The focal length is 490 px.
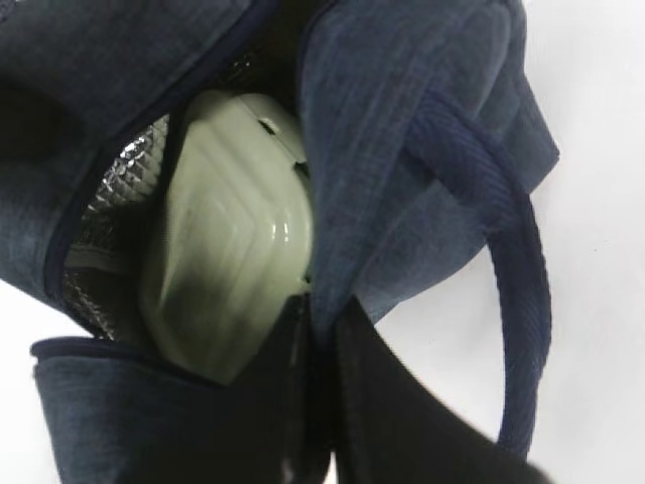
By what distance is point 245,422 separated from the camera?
0.228 ft

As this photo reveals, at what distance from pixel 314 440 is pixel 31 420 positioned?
11.01 inches

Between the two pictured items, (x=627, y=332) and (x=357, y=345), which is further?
(x=627, y=332)

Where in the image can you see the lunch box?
(236, 243)

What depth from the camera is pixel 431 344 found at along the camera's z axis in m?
0.284

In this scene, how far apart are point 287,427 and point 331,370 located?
36 millimetres

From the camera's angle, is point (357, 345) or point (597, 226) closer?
point (357, 345)

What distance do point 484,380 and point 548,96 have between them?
175mm

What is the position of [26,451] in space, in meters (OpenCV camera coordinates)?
(-0.179, 0.137, 0.299)

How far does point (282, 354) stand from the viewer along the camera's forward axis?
0.292 feet

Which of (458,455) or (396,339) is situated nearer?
(458,455)

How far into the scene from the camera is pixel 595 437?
0.265 meters

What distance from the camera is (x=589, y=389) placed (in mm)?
270

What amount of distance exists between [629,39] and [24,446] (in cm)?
44.5

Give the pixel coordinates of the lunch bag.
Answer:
(404, 130)

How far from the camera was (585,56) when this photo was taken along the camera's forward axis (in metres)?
0.308

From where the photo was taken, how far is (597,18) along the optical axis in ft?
1.026

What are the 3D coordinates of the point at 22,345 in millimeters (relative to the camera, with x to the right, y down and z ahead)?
(-190, 77, 314)

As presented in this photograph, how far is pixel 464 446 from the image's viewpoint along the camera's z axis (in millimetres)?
63
